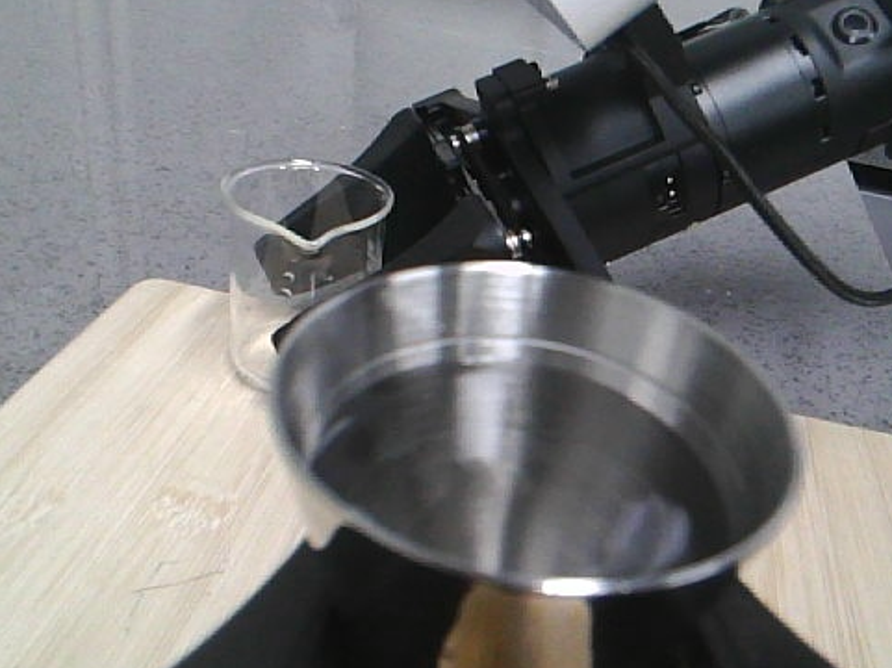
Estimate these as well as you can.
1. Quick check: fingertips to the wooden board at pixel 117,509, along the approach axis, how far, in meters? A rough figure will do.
The wooden board at pixel 117,509: 0.10 m.
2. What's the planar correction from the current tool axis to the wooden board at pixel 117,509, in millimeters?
Go 96 mm left and 61 mm down.
